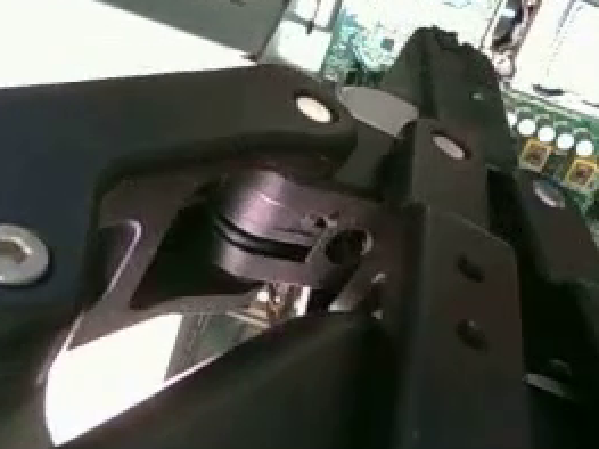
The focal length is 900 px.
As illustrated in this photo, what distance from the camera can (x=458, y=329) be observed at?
0.284ft

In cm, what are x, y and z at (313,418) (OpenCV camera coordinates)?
(0.1, 1.6, 7.9)

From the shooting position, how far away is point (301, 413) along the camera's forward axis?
0.08 metres

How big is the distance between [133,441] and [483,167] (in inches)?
2.79

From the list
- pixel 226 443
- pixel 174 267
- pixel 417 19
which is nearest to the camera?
pixel 226 443

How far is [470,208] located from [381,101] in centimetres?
3.7

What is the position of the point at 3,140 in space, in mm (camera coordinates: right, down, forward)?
(-27, -8, 86)

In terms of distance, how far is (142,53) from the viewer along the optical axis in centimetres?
17.1

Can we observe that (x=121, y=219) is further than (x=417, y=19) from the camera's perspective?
No

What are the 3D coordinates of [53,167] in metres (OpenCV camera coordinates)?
(-0.023, -0.005, 0.086)

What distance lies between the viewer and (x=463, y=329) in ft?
0.28

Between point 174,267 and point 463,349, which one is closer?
point 463,349

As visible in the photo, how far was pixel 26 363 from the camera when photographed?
0.07 meters

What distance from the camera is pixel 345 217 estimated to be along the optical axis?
11.9cm

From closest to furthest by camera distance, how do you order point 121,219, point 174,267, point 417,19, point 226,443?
1. point 226,443
2. point 121,219
3. point 174,267
4. point 417,19

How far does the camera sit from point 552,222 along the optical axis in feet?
0.40

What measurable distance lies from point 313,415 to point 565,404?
3.1cm

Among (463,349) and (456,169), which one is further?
(456,169)

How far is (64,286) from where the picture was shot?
7.5 cm

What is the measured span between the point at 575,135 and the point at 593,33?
0.04m

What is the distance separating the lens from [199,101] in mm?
106
